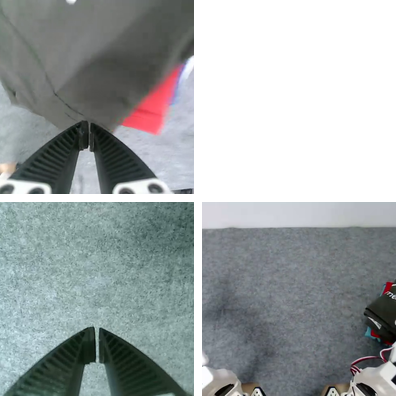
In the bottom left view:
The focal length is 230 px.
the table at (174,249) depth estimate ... 19.6 cm
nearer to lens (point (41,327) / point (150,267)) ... Point (150,267)
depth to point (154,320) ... 21.6 cm
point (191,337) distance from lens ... 21.5 cm
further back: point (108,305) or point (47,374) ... Point (108,305)
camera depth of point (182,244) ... 19.4 cm
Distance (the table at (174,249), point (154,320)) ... 6.8 cm
